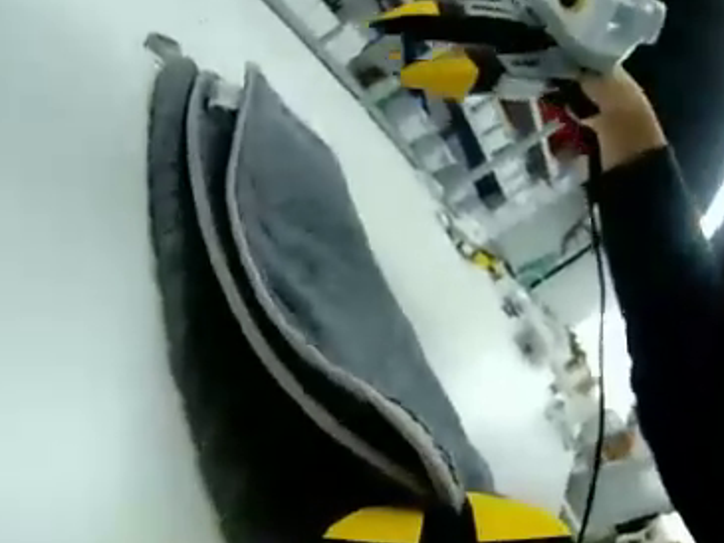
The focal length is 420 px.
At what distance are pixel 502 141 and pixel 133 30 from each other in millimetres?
3722

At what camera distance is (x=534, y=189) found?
15.759ft

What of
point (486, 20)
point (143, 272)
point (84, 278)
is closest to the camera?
point (84, 278)

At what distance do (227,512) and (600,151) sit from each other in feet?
1.25

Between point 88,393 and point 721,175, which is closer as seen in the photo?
point 88,393

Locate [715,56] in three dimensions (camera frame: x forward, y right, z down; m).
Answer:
(1.892, 2.335, -1.637)

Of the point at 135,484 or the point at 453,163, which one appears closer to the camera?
the point at 135,484

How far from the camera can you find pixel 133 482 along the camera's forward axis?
0.306 ft

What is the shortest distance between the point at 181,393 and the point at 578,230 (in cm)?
222.4

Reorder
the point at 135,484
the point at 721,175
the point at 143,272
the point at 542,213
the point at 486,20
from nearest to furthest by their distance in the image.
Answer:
1. the point at 135,484
2. the point at 143,272
3. the point at 486,20
4. the point at 721,175
5. the point at 542,213

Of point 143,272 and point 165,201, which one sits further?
point 165,201

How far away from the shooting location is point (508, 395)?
597 millimetres

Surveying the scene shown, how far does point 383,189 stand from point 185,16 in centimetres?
45.5

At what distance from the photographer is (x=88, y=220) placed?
0.435ft

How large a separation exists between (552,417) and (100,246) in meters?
0.96

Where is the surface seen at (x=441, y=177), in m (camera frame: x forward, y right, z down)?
(4.007, 0.749, -0.927)

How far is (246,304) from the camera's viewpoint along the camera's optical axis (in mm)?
139

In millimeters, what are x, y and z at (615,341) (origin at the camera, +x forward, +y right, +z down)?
(5070, 3518, 943)

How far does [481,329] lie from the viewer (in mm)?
725

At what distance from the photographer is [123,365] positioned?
0.12 m

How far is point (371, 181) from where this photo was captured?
0.67 m

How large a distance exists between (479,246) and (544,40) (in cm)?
106.2

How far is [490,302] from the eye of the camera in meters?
1.18
